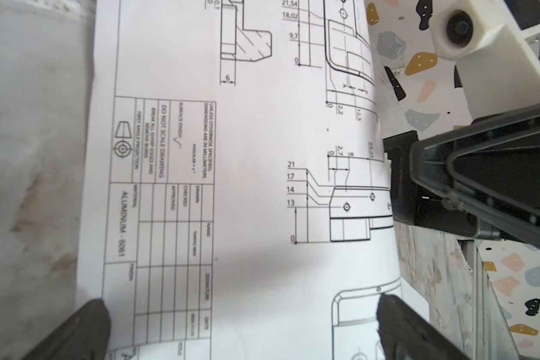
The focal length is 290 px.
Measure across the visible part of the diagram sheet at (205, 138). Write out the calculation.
Actual size ≈ 14.0 cm
Opposite edges: (88, 138), (380, 138)
Size in the image = 380 - 88 = 292 px
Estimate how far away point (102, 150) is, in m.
0.107
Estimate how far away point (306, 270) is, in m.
0.129
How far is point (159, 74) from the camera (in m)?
0.120
